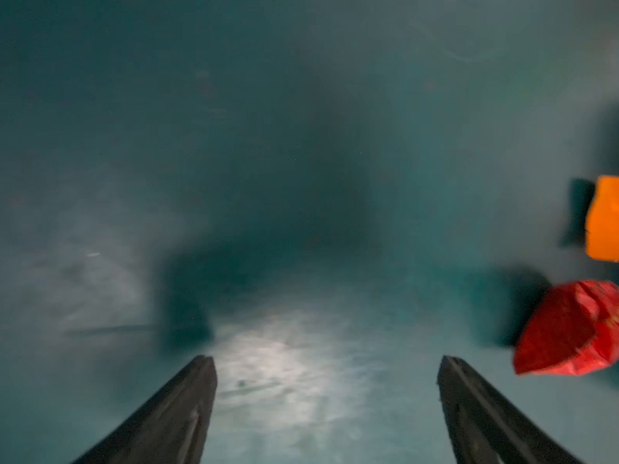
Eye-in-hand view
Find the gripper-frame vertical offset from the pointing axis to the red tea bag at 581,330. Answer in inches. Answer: Down by 1.1 in
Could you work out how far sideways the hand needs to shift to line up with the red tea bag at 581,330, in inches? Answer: Right by 5.7 in
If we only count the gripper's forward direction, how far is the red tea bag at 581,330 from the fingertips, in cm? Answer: Around 4.5 cm
